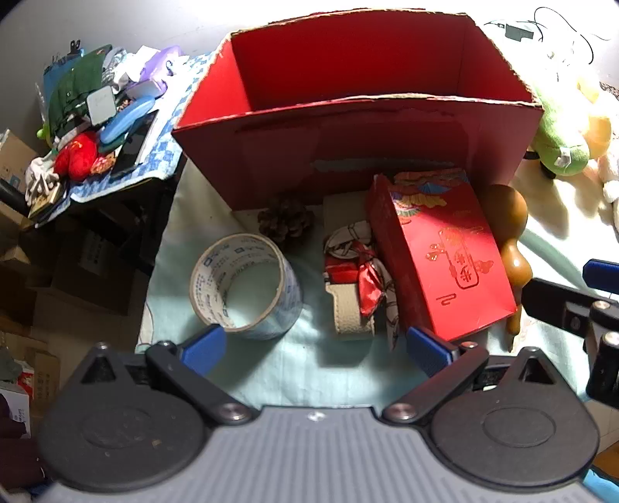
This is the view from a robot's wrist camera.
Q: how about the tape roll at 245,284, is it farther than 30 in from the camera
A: No.
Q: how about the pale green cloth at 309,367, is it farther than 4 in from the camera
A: Yes.
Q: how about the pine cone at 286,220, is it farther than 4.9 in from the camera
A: Yes.
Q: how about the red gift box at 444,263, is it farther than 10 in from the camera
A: No.
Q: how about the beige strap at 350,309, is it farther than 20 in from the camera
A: No.
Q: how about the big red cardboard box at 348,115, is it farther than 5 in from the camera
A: Yes.
